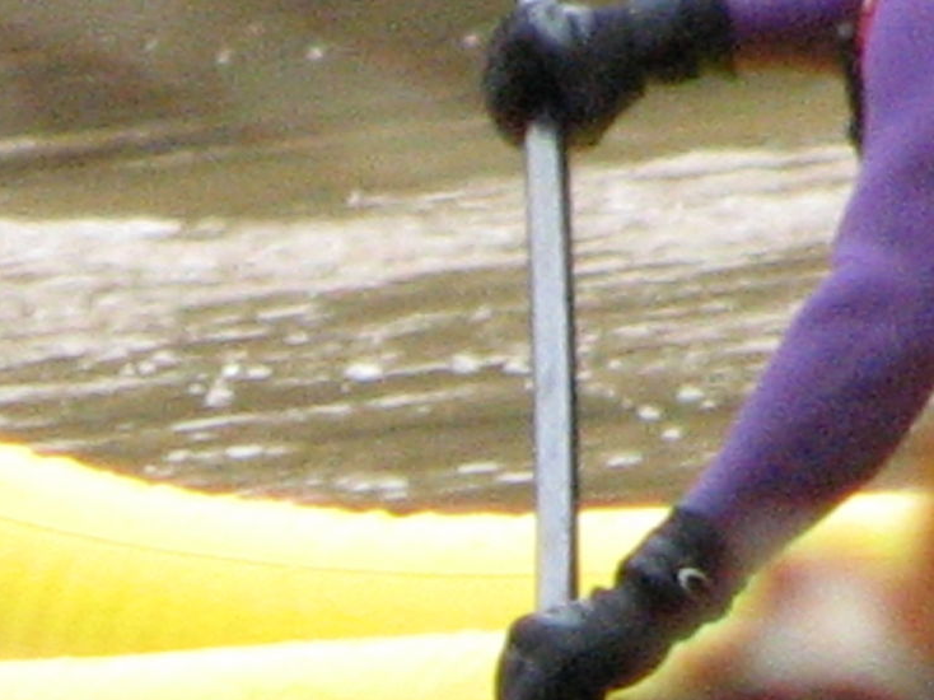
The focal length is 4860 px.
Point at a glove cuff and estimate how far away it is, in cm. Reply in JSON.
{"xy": [683, 570], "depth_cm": 344.8}
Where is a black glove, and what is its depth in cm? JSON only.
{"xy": [613, 629], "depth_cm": 427.6}
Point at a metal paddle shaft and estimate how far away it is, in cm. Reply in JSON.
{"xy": [550, 499], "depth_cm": 491.1}
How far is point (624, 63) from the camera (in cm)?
519.0
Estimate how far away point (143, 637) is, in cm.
563.0
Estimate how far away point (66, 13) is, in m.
2.23
